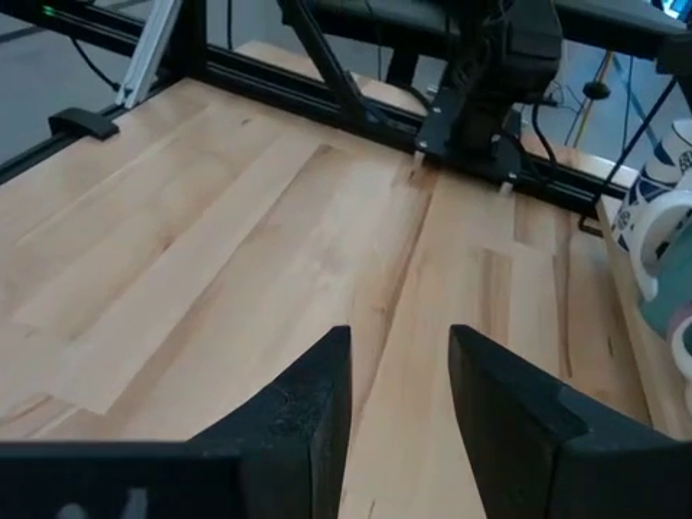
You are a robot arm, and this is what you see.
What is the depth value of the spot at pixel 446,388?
Looks like 32.7 centimeters.
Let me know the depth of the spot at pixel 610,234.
The camera is 44.4 centimeters from the spot at pixel 610,234.
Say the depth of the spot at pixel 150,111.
Roughly 51.6 centimeters.
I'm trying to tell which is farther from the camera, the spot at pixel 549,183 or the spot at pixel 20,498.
It's the spot at pixel 549,183.
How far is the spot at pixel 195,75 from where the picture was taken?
Roughly 59.0 centimeters.
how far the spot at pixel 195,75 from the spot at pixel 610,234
They're about 51.5 centimeters apart.
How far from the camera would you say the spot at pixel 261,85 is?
Its depth is about 58.6 centimeters.
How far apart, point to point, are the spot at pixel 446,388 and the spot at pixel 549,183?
Roughly 33.2 centimeters.
